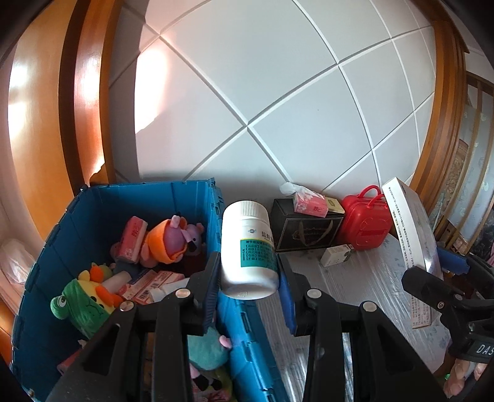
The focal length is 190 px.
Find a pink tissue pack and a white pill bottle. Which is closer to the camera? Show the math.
Pink tissue pack: pixel (310, 203), depth ~ 62.2 cm
White pill bottle: pixel (249, 247), depth ~ 10.3 cm
Comparison: 10.3 < 62.2
Answer: white pill bottle
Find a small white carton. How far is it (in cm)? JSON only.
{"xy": [335, 255], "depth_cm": 66.1}
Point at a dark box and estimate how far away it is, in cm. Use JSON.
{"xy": [306, 229], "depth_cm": 67.5}
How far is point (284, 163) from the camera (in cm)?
66.7
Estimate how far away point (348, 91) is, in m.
0.534
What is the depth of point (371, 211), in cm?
64.9
